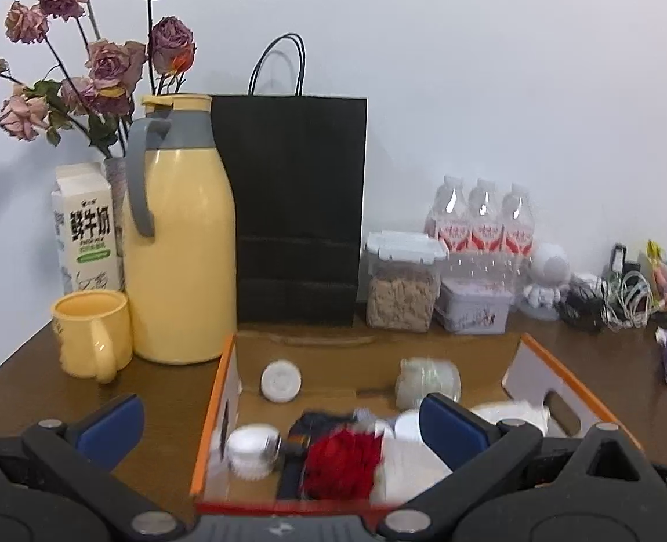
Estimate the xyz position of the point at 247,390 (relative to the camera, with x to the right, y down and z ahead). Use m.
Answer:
(-0.088, 0.124, 0.432)

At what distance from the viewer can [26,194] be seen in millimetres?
642

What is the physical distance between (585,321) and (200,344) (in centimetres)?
65.2

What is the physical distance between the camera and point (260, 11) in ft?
1.97

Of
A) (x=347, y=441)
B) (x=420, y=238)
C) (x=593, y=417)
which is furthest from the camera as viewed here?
(x=420, y=238)

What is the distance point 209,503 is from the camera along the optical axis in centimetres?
20.4

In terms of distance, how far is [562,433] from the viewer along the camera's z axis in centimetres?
35.0

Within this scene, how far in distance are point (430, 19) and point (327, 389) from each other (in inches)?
23.55

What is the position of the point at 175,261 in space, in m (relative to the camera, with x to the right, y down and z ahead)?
(-0.171, -0.011, 0.449)

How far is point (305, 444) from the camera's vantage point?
0.962 ft

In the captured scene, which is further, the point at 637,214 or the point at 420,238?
the point at 637,214

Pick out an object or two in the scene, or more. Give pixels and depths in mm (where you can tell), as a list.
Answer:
- yellow jug (181, 250): 448 mm
- white round lid (280, 378): 422 mm
- white jar (253, 451): 309 mm
- open cardboard box (230, 373)

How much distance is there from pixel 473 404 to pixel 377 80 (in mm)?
503

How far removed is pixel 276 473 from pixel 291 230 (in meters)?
0.35

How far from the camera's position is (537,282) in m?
0.72

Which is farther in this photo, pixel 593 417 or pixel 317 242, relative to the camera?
pixel 317 242

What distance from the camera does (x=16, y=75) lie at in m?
0.58

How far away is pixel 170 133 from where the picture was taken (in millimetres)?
429
